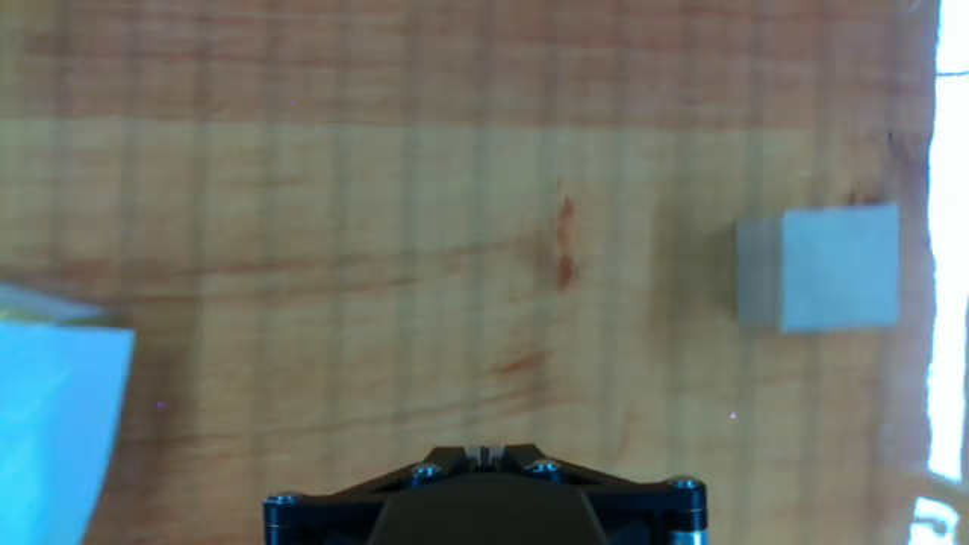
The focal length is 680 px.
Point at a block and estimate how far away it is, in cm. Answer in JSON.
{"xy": [815, 255], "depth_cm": 34.4}
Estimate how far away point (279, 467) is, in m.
0.40
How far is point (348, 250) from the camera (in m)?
0.40
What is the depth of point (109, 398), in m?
0.37
